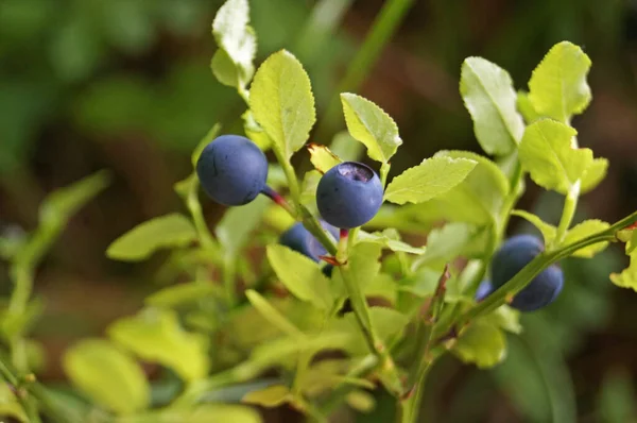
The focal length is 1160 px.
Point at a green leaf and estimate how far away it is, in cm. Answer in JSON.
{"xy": [283, 102], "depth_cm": 11.3}
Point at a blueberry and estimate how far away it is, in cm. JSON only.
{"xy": [516, 264], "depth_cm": 13.2}
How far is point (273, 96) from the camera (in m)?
0.11
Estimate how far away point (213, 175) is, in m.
0.12
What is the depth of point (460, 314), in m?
0.13
